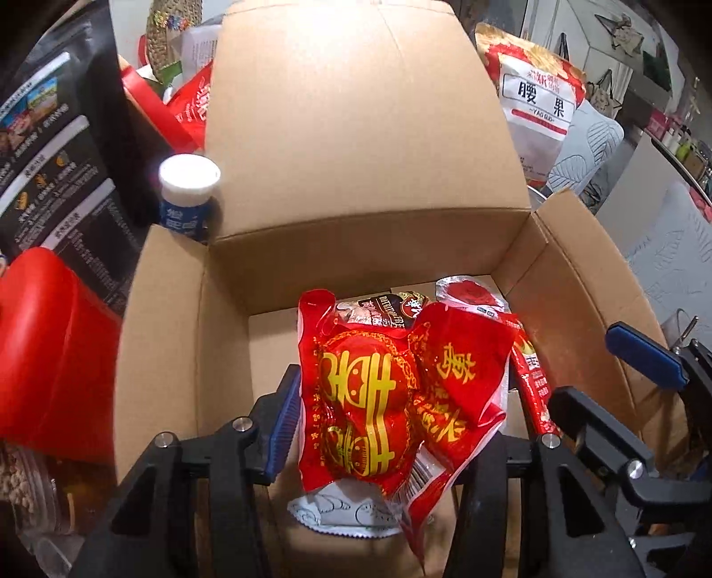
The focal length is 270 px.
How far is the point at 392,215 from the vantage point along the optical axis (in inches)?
6.24

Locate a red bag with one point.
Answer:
(49,355)

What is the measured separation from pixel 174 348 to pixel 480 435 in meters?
0.117

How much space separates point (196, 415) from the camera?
0.093 metres

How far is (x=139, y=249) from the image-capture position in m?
0.148

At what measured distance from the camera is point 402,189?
0.156 meters

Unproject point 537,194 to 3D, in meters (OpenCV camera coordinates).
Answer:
(0.219, -0.128, 0.256)

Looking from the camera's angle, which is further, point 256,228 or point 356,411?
point 256,228

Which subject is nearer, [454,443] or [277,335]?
[454,443]

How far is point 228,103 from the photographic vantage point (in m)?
0.130

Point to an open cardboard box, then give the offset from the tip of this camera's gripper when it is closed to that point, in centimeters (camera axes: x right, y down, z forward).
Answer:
(369, 178), offset (0.9, -10.8, 2.1)

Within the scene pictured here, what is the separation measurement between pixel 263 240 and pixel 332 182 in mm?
53

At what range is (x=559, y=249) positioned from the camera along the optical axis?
0.158 meters

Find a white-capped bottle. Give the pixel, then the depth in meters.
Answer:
(189, 195), 0.109 meters

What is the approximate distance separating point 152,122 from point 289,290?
15.6 centimetres

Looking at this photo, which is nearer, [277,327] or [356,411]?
[356,411]

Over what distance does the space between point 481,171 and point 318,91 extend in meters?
0.125

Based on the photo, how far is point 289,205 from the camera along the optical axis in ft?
0.476

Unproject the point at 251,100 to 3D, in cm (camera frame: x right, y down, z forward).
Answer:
(-6.7, -13.0, 13.3)

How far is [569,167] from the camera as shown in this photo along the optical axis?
36.0 centimetres
